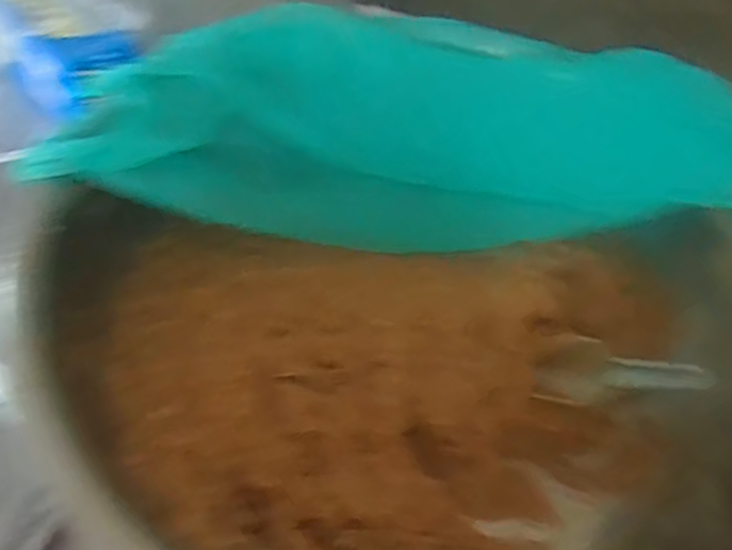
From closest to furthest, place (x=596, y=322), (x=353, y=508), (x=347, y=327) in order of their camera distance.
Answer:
(x=353, y=508) → (x=347, y=327) → (x=596, y=322)

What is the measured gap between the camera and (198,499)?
21.37 inches

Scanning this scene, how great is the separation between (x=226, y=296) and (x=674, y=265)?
0.44m

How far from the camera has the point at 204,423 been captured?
568 mm

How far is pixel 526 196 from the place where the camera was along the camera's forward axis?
734 millimetres

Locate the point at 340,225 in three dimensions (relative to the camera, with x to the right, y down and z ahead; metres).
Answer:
(-0.029, -0.055, 0.740)

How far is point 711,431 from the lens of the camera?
1.952 feet

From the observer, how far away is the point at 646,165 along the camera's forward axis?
69.4 centimetres

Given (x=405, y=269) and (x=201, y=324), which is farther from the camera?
(x=405, y=269)

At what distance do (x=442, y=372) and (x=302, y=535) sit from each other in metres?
0.19

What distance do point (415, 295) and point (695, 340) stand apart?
0.903 feet

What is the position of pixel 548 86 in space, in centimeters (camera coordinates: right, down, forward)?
(18.8, -19.4, 70.0)

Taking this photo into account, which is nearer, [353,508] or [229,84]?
[353,508]

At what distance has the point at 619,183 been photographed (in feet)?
2.31

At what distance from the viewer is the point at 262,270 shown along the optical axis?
65.1 centimetres

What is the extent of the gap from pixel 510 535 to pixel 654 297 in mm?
279

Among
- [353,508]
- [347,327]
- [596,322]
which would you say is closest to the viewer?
[353,508]

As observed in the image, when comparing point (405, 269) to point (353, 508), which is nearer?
point (353, 508)

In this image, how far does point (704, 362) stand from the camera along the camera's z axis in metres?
0.65

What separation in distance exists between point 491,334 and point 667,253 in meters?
0.19

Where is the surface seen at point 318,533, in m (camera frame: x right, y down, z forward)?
(-0.040, 0.216, 0.557)

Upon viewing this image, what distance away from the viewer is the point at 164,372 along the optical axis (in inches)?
23.23
